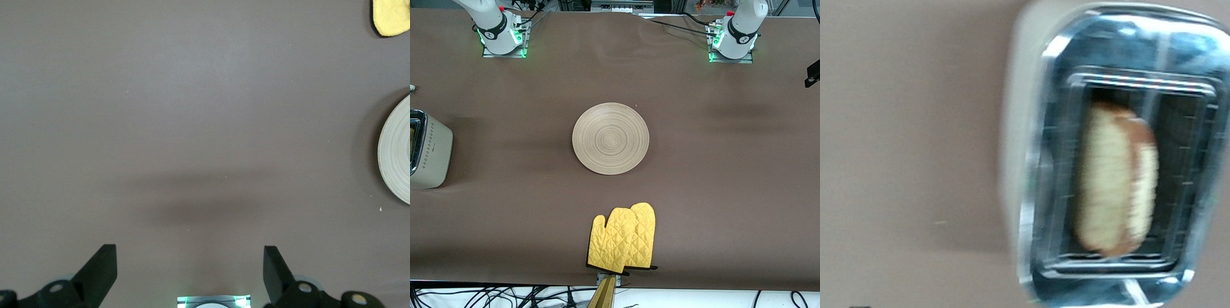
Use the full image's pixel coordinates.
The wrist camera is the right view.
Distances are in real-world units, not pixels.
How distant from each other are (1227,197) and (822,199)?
0.475 m

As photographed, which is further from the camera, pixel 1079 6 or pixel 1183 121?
pixel 1183 121

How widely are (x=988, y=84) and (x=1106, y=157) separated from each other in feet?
0.652

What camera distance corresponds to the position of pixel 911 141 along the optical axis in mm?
505

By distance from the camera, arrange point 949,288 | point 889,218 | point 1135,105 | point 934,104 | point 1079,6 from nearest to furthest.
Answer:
point 1079,6 → point 1135,105 → point 934,104 → point 889,218 → point 949,288

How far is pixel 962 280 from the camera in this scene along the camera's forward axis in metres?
0.574

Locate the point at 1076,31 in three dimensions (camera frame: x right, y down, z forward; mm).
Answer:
(34, -80, 312)

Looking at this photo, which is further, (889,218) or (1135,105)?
(889,218)

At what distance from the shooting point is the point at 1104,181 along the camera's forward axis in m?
0.337

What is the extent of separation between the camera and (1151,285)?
39.4cm

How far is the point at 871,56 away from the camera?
46.9 cm

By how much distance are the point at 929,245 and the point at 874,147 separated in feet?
0.424

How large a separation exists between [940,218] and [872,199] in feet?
0.247

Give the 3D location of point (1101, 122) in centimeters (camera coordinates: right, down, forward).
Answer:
(5.5, -2.2, 33.8)

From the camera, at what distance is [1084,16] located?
0.312 m

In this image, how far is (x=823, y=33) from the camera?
45.6 centimetres

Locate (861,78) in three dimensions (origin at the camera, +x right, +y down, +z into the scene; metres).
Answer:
(-0.160, -0.074, 0.476)

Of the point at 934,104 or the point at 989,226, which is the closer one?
the point at 934,104

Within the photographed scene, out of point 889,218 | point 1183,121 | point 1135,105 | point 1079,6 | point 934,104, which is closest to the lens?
point 1079,6

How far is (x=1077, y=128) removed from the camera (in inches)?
13.23

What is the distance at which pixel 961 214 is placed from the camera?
0.543 metres

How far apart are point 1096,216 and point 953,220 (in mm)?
240

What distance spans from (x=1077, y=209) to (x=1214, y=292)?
1.253 ft
